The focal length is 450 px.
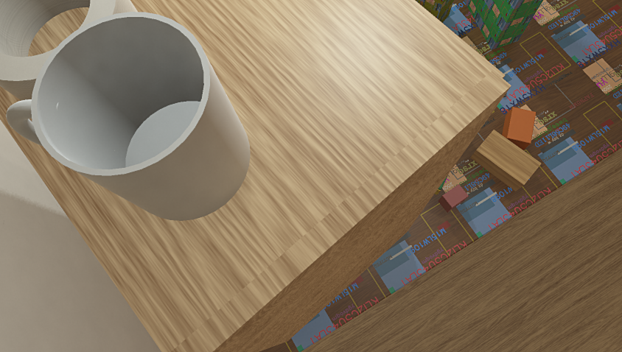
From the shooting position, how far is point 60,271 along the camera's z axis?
53.2 centimetres

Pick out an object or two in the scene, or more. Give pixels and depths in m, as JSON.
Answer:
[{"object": "block", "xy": [453, 198], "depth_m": 0.801}, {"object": "mug", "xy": [137, 114], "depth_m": 0.308}]

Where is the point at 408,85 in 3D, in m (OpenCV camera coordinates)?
(0.069, -0.064, 0.317)

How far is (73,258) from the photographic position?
580 millimetres

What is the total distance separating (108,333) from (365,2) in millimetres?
489

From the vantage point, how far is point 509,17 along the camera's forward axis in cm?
83.0

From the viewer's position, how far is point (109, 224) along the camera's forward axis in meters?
0.301

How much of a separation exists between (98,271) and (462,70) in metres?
0.548

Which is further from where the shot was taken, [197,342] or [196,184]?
[197,342]

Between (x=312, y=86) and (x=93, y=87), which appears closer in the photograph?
(x=93, y=87)

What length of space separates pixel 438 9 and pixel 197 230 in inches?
29.78

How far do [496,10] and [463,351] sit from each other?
1027mm

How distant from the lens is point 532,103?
2.917ft

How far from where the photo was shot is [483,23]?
0.924 m

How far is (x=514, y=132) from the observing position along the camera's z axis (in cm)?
82.9

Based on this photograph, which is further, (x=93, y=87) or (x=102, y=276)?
(x=102, y=276)

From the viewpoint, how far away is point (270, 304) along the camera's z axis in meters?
0.293

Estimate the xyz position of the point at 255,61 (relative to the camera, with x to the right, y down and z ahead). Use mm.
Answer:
(-41, -84, 332)
